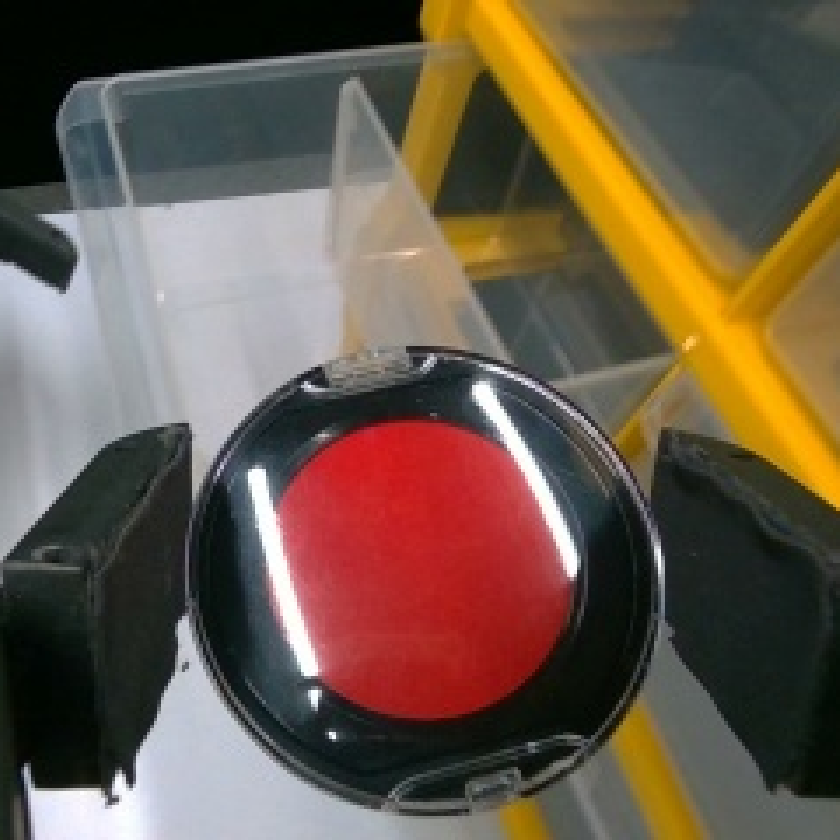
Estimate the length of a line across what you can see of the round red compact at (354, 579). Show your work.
Real span ≈ 5.1 cm
Edge pixels: (190, 579), (659, 579)
Span in the image = 659 - 190 = 469 px
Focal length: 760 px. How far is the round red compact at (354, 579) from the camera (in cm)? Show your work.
Depth = focal length * real span / span in the image = 760 * 5.1 / 469 = 8.3 cm
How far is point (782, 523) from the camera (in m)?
0.07
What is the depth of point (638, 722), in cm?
20.2
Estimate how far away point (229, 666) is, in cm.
8.2
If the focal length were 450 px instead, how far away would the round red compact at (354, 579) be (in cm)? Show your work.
Depth = focal length * real span / span in the image = 450 * 5.1 / 469 = 4.9 cm
